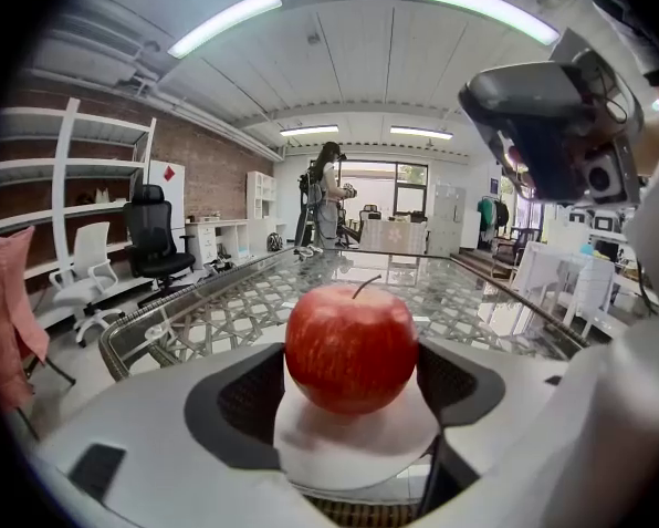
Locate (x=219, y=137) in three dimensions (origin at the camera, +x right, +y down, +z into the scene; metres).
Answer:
(-1.879, -2.100, 2.192)

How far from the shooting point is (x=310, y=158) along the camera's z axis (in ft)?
11.995

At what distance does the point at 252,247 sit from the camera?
10.429 ft

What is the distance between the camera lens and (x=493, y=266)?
7.350 feet

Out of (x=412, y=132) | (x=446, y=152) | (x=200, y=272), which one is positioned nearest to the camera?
(x=200, y=272)

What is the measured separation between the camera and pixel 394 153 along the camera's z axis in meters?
3.515

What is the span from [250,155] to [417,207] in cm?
412.3

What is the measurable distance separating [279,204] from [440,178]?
4134 mm

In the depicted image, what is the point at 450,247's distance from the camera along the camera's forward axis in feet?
12.253

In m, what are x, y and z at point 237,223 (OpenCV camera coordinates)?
(-1.481, -0.654, 2.496)

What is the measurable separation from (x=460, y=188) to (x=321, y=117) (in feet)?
12.165

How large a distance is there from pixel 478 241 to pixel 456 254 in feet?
3.364

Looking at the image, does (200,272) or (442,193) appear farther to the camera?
(442,193)

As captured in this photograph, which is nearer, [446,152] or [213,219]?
[213,219]

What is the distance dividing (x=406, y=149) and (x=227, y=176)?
4.004 meters

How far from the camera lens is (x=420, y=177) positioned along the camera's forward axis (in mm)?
3697

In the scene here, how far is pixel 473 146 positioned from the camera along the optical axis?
8.199ft

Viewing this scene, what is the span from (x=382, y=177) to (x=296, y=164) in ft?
6.991

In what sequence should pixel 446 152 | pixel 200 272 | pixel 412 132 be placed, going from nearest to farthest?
pixel 200 272, pixel 412 132, pixel 446 152

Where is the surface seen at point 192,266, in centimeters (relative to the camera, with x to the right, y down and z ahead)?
(-185.0, 2.1, 195.9)

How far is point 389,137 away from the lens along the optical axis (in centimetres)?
305.9

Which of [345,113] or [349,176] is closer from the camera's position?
[345,113]

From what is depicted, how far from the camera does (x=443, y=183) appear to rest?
3494 mm
